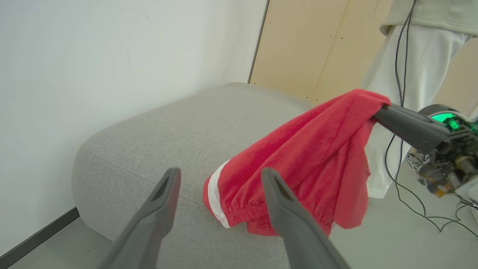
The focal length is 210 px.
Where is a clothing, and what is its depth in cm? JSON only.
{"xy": [313, 149], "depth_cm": 20.7}
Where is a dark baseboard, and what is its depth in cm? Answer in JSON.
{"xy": [43, 233], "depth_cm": 55.3}
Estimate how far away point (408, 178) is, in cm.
129.8
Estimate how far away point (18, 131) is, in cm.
41.7
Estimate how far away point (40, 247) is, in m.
0.541
